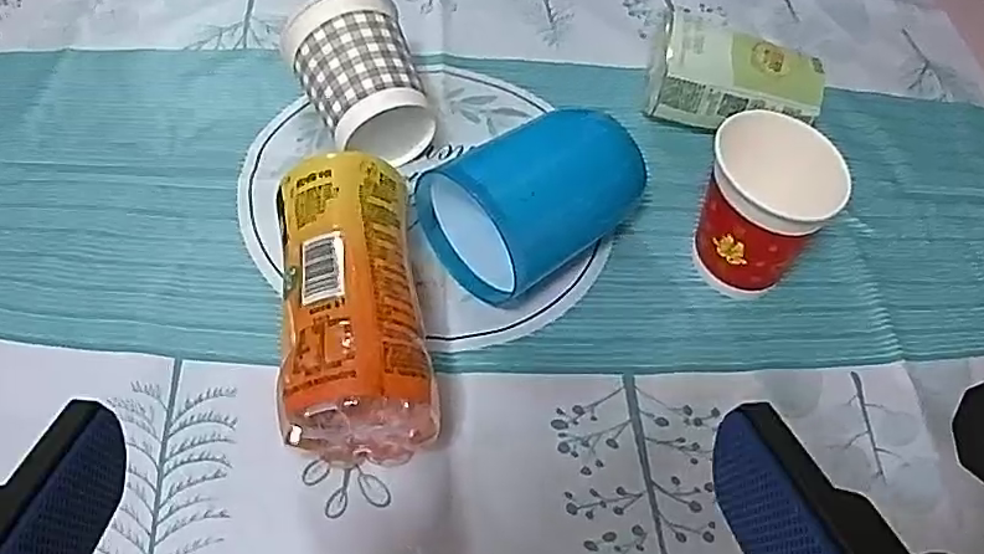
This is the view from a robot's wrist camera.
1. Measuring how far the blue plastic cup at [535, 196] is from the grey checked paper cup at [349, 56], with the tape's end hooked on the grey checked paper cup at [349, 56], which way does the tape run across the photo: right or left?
right
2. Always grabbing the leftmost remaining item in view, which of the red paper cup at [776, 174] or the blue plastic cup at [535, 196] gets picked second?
the red paper cup
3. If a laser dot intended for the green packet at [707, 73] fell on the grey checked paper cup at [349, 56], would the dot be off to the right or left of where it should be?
left
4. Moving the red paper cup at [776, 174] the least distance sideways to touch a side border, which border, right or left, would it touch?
right
